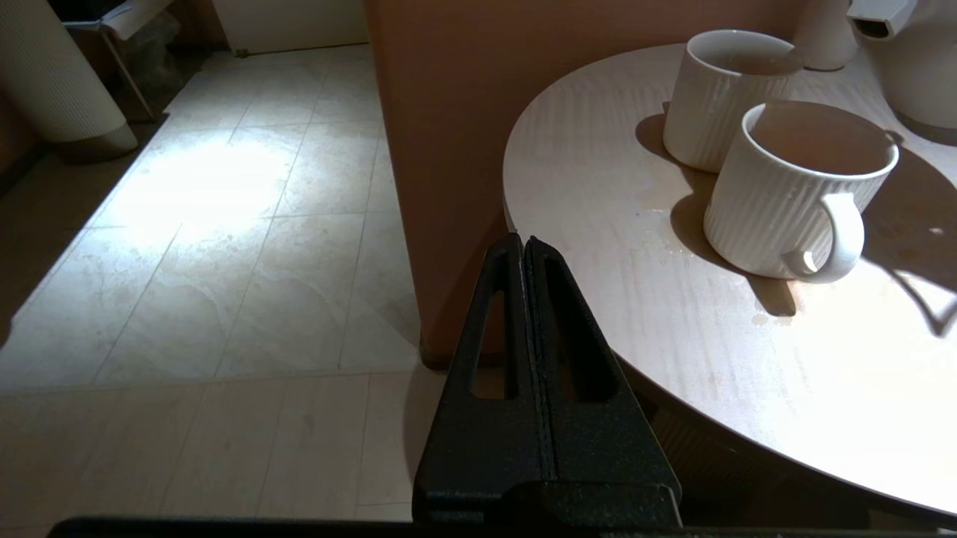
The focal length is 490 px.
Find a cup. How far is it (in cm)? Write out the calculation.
Position in the image: (709, 109)
Endpoints: (709, 171), (751, 32)
Apparent size = √((751 − 709)² + (171 − 32)²) = 145 px
True size ≈ 12.7 cm
Depth = focal length × true size / apparent size = 490 × 12.7 / 145 = 42.9 cm
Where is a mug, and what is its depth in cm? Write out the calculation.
Position in the image: (812, 158)
Endpoints: (766, 275), (832, 107)
Apparent size = √((832 − 766)² + (275 − 107)²) = 180 px
True size ≈ 12.5 cm
Depth = focal length × true size / apparent size = 490 × 12.5 / 180 = 34.0 cm
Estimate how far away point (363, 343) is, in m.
1.259
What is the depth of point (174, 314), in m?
1.364
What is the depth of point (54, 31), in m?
1.586
